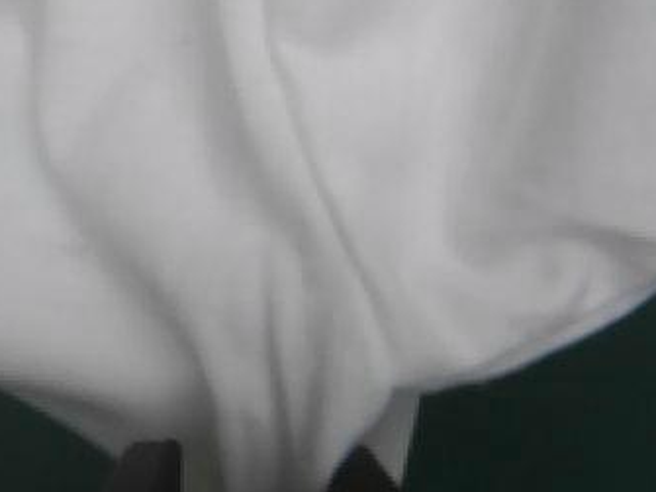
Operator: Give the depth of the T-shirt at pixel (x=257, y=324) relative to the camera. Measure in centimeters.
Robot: The depth is 12.3 centimeters.
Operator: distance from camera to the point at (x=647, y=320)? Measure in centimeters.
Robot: Roughly 13.5 centimeters from the viewpoint.
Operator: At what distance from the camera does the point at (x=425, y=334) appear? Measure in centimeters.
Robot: It's about 12.3 centimeters away.
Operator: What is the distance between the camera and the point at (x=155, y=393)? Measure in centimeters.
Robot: Around 13.4 centimeters.
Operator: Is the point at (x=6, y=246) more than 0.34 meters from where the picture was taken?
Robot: Nope.
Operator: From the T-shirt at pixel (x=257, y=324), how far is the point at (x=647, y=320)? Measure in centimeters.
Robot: It comes to 5.3 centimeters.
